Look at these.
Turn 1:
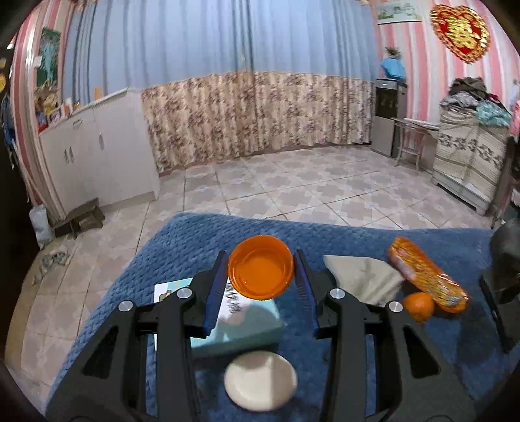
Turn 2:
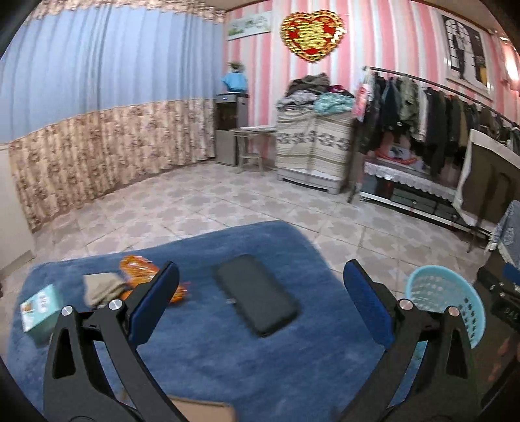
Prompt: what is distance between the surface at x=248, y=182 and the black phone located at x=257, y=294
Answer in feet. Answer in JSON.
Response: {"answer_ft": 6.4}

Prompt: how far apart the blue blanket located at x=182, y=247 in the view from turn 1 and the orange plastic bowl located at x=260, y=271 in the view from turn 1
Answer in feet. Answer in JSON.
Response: {"answer_ft": 0.7}

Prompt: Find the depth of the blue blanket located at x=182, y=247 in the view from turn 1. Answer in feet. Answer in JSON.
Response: {"answer_ft": 0.9}

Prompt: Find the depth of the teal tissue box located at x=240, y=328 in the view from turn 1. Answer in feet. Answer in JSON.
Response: {"answer_ft": 0.4}

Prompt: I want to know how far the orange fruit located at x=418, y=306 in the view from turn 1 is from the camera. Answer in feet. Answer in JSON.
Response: {"answer_ft": 0.4}

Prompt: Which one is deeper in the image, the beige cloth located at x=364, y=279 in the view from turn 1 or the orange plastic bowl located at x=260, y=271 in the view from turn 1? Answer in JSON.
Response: {"answer": "beige cloth"}

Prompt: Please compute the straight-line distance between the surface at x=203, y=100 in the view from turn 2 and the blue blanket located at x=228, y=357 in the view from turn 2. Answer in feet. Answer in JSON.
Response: {"answer_ft": 9.7}

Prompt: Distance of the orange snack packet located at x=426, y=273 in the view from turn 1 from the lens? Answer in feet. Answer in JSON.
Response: {"answer_ft": 0.5}

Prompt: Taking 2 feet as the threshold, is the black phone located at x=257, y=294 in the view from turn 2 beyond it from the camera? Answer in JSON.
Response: {"answer": false}

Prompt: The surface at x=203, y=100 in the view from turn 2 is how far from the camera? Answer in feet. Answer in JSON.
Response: {"answer_ft": 8.2}

